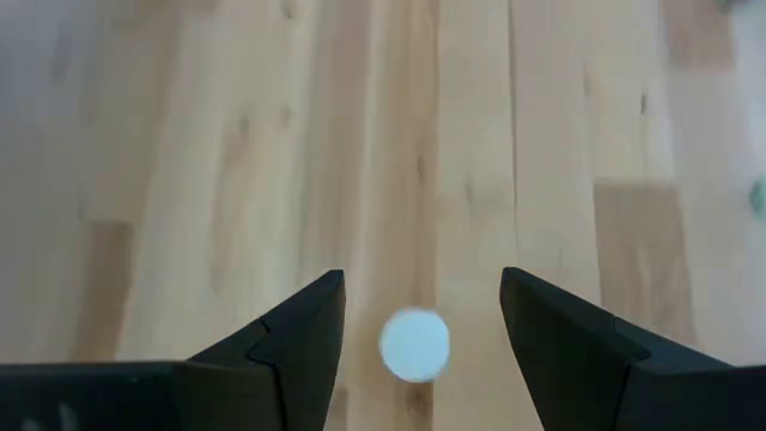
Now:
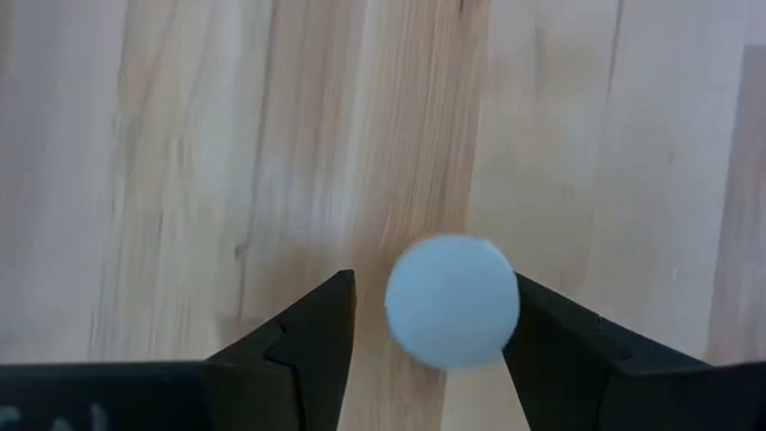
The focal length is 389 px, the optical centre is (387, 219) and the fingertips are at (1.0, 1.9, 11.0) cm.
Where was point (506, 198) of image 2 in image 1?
[459, 288]
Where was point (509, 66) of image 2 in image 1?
[451, 202]
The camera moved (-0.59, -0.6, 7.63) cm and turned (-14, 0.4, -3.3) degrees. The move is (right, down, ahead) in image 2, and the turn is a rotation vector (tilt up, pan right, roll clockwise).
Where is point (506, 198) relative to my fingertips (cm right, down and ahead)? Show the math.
In image 1: (459, 288)
Lens distortion: small
With the camera's turn undone = (459, 288) rotated by (14, -0.4, 3.3) degrees = (454, 196)
Parallax in x = 454 - 506 = -52 px
Pixels from centre = 454 - 387 = 67 px
Depth = (focal length × move right - pixels from centre × move ahead) / parallax = (389 × (-0.59) - 67 × 7.63) / (-52) = (-229.51 - 511.21) / (-52) = -740.72 / (-52) = 14.2 cm
Right of the camera = (x - centre x) × depth / focal length = (506 - 387) × 14.2 / 389 = 4.3 cm
Down from the camera = (y - centre y) × depth / focal length = (198 - 219) × 14.2 / 389 = -0.8 cm
From the fingertips = (right, down, depth) - fingertips = (4.3, -0.8, 14.2) - (1.0, 1.9, 11.0) = (3.3, -2.7, 3.2) cm
Between the fingers? no
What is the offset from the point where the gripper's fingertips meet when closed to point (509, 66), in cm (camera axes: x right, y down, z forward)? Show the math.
In image 1: (451, 202)
Lens distortion: small
With the camera's turn undone = (451, 202) rotated by (14, -0.4, 3.3) degrees = (454, 108)
Parallax in x = 454 - 509 = -55 px
Pixels from centre = 454 - 387 = 67 px
Depth = (focal length × move right - pixels from centre × move ahead) / parallax = (389 × (-0.59) - 67 × 7.63) / (-55) = (-229.51 - 511.21) / (-55) = -740.72 / (-55) = 13.5 cm
Right of the camera = (x - centre x) × depth / focal length = (509 - 387) × 13.5 / 389 = 4.2 cm
Down from the camera = (y - centre y) × depth / focal length = (66 - 219) × 13.5 / 389 = -5.3 cm
From the fingertips = (right, down, depth) - fingertips = (4.2, -5.3, 13.5) - (1.0, 1.9, 11.0) = (3.2, -7.2, 2.5) cm
Between the fingers? no
